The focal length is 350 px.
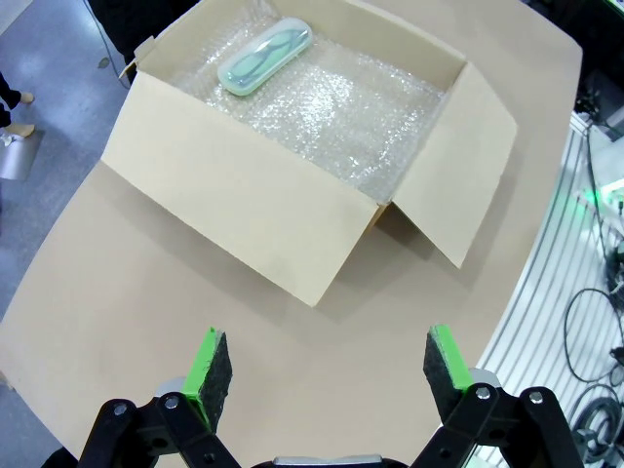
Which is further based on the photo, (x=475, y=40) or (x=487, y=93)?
(x=475, y=40)

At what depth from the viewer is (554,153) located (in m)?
0.479

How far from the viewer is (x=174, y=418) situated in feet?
0.292

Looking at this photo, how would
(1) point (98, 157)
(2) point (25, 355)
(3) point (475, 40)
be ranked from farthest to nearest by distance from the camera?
(1) point (98, 157) → (3) point (475, 40) → (2) point (25, 355)

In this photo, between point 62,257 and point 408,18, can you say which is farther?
point 408,18

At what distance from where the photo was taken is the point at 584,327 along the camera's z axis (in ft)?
1.803

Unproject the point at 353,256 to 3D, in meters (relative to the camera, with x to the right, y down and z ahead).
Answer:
(0.051, 0.021, 0.427)

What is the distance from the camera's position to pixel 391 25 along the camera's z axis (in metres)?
0.415

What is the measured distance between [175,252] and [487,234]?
40.9 centimetres

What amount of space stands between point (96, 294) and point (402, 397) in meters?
0.410

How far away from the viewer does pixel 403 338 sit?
1.328 feet

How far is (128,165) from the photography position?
0.390m

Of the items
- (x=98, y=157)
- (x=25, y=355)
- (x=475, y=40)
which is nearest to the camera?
(x=25, y=355)

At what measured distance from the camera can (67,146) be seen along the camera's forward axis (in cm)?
152.6

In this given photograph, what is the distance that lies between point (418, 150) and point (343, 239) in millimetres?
127

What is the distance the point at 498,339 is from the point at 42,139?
224.2 centimetres

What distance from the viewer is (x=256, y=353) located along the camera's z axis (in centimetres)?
39.5

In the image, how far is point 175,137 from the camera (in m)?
0.370

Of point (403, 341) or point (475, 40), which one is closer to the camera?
point (403, 341)

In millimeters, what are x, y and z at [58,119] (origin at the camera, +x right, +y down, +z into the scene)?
(-1450, -687, 1578)

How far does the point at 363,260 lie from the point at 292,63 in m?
0.308

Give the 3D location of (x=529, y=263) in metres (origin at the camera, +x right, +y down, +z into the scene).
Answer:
(0.408, 0.046, 0.575)

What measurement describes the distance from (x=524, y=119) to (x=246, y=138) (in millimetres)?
454
